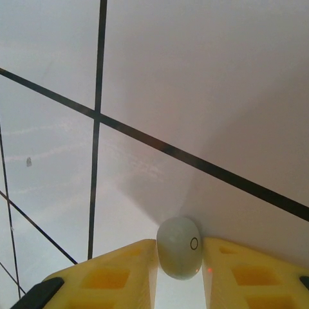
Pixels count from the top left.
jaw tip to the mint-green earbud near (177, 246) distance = 0.2 inches
